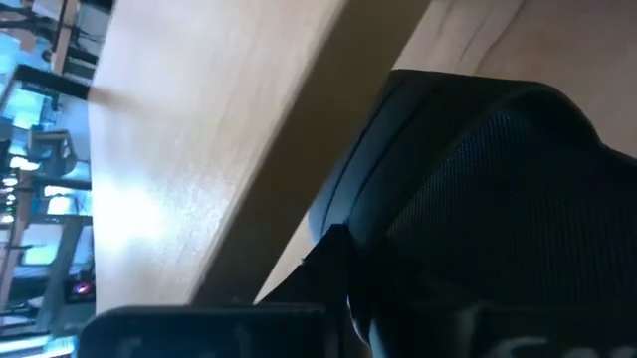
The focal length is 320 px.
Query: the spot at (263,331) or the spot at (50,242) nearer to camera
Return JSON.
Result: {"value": "spot at (263,331)"}
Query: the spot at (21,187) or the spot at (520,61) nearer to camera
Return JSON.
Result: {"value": "spot at (520,61)"}
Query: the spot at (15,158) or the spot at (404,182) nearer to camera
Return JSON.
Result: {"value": "spot at (404,182)"}
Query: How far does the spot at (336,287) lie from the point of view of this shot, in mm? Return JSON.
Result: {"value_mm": 64}
